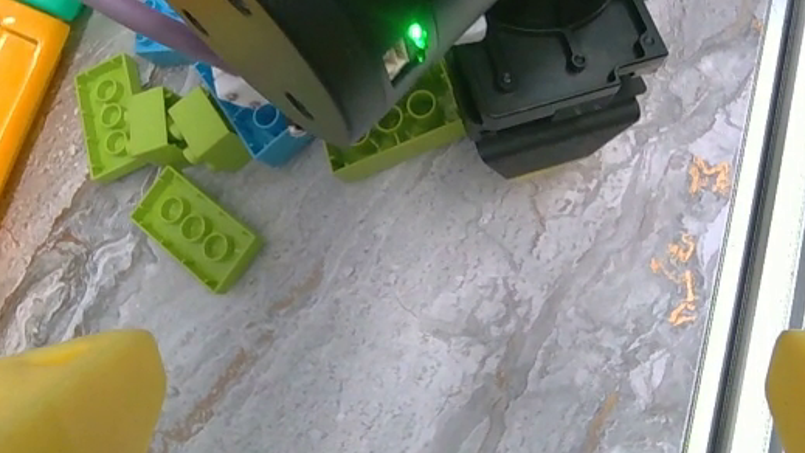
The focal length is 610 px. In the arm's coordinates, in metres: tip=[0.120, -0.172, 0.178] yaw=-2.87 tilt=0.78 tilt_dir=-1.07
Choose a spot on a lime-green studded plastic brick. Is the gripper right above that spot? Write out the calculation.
Lime-green studded plastic brick: pixel (190, 225)
Spot straight below the gripper: (556, 344)
Gap right in the picture ≈ -0.171 m
Gap up in the picture ≈ 0.054 m
Picture right, in the arm's axes = (cos(yaw), sin(yaw)) = (cos(-2.87), sin(-2.87)) = (-0.963, -0.268)
Picture up, in the arm's axes = (-sin(yaw), cos(yaw)) = (0.268, -0.963)
Move = gap right * picture right + gap up * picture up = -0.171 * (-0.963, -0.268) + 0.054 * (0.268, -0.963) = (0.179, -0.006) m
Target = tip + move = (0.120, -0.172) + (0.179, -0.006) = (0.299, -0.178) m
Length of the move = sqrt(0.179^2 + (-0.006)^2) = 0.179 m
Lined up (within 0.02 m)? 0.179 >= 0.02, so no
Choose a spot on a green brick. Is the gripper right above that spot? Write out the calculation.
Green brick: pixel (214, 145)
Spot straight below the gripper: (556, 344)
Gap right in the picture ≈ -0.146 m
Gap up in the picture ≈ 0.086 m
Picture right, in the arm's axes = (cos(yaw), sin(yaw)) = (cos(-2.87), sin(-2.87)) = (-0.963, -0.268)
Picture up, in the arm's axes = (-sin(yaw), cos(yaw)) = (0.268, -0.963)
Move = gap right * picture right + gap up * picture up = -0.146 * (-0.963, -0.268) + 0.086 * (0.268, -0.963) = (0.164, -0.044) m
Target = tip + move = (0.120, -0.172) + (0.164, -0.044) = (0.284, -0.216) m
Length of the move = sqrt(0.164^2 + (-0.044)^2) = 0.170 m
Lined up (within 0.02 m)? 0.170 >= 0.02, so no
